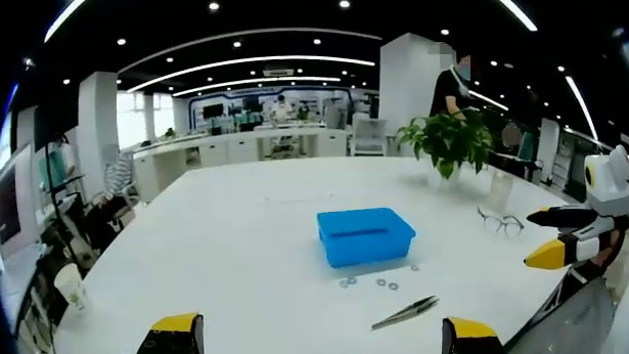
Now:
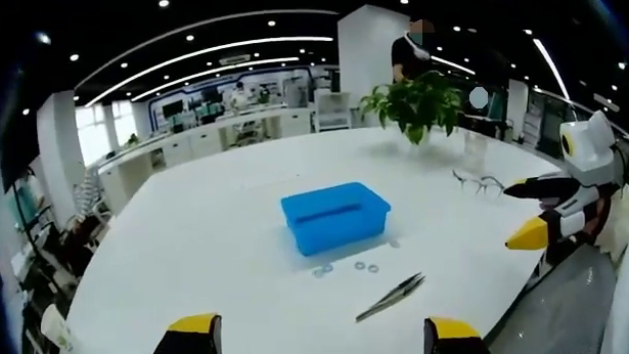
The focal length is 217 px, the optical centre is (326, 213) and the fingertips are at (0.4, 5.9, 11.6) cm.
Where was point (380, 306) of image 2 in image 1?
[395, 319]
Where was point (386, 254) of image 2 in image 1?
[406, 275]
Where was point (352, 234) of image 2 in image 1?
[378, 254]
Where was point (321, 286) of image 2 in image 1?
[343, 297]
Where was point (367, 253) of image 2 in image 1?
[389, 272]
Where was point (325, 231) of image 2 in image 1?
[354, 248]
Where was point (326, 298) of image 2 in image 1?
[347, 306]
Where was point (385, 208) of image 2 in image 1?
[410, 233]
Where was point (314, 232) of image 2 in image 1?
[344, 248]
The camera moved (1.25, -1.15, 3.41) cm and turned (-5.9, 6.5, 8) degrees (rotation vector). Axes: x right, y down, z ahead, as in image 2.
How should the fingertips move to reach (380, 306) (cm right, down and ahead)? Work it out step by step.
Same point in image 1: (395, 319)
Lens distortion: too large to triangulate
Depth by eye ≈ 25.3 cm
Right of the camera ≈ 6.9 cm
Down from the camera ≈ 11.8 cm
From the fingertips = (right, down, depth) − fingertips = (6.9, 11.8, 25.3) − (0.4, 5.9, 11.6) = (6.5, 5.9, 13.7) cm
Would the fingertips close on that exact spot? no
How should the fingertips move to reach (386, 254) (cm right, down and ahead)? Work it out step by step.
Same point in image 1: (406, 275)
Lens distortion: too large to triangulate
Depth by eye ≈ 33.4 cm
Right of the camera ≈ 9.5 cm
Down from the camera ≈ 6.5 cm
From the fingertips = (right, down, depth) − fingertips = (9.5, 6.5, 33.4) − (0.4, 5.9, 11.6) = (9.1, 0.6, 21.8) cm
Would the fingertips close on that exact spot? no
